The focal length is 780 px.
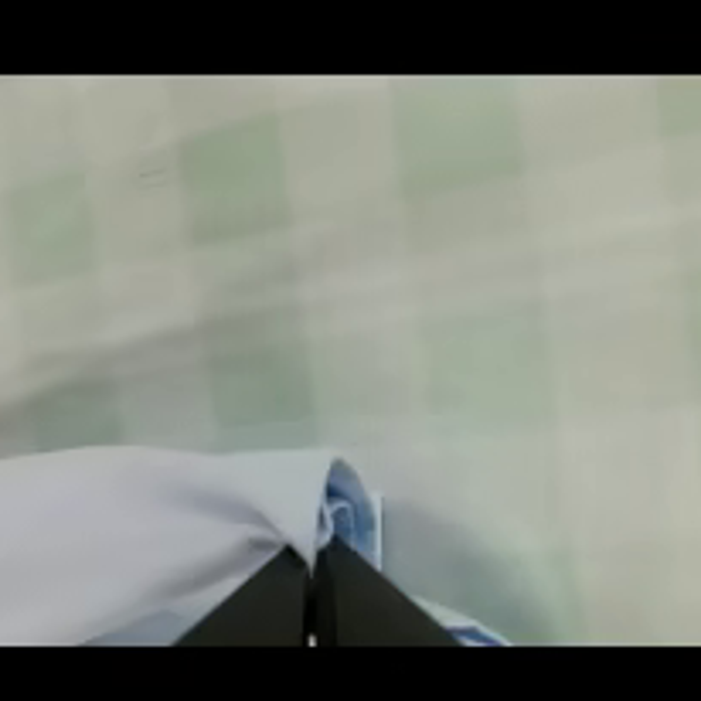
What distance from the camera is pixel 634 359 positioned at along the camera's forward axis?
0.249 meters

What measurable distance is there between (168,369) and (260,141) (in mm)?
90

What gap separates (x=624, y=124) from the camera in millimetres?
250

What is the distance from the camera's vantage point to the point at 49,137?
1.003 feet

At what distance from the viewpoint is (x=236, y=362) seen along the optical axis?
284mm

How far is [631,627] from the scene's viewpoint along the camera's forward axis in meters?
0.248

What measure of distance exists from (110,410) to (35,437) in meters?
0.037

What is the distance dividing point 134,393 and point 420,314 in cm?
11.4

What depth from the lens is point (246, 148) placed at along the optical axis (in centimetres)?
28.3

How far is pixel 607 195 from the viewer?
251 millimetres

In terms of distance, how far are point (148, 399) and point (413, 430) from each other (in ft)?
0.338

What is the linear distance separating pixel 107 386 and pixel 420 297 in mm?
126

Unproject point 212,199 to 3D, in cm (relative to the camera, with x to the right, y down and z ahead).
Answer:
(-5.0, -5.5, 28.7)

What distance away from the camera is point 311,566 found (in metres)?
0.170

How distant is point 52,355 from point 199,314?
0.219 ft

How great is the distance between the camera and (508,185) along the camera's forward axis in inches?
10.20

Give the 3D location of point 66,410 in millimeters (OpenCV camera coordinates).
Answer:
(-113, 24, 304)

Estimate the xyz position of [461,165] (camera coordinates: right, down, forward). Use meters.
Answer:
(0.036, -0.061, 0.263)
